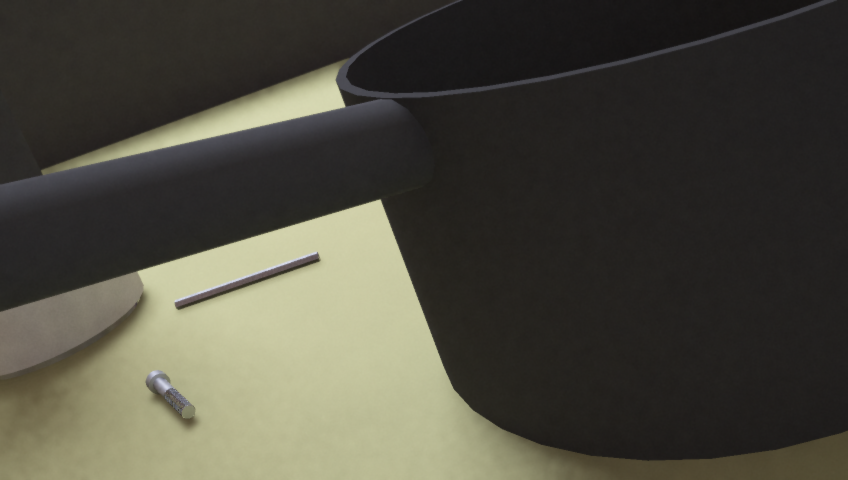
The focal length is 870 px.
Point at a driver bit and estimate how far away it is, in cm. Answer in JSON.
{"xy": [247, 280], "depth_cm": 38.3}
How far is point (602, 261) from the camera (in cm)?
18.3
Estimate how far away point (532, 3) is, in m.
0.314
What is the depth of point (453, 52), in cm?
30.4
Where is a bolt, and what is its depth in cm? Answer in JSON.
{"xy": [169, 393], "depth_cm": 29.8}
